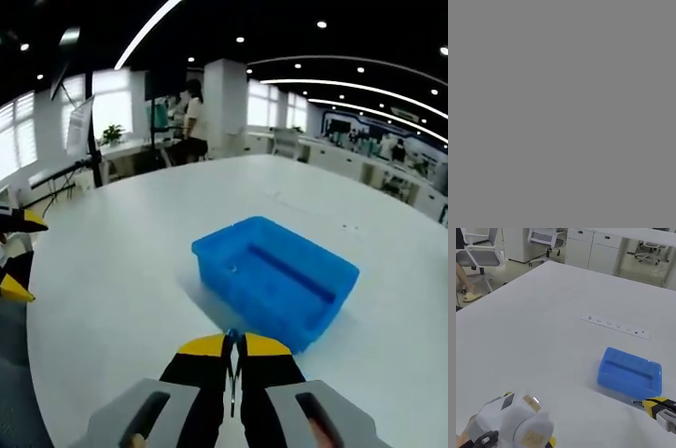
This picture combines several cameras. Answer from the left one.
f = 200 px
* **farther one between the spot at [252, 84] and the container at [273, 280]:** the spot at [252, 84]
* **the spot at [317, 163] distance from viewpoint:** 2.398 metres
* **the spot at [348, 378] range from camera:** 0.118 metres
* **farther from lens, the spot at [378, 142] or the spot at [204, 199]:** the spot at [378, 142]
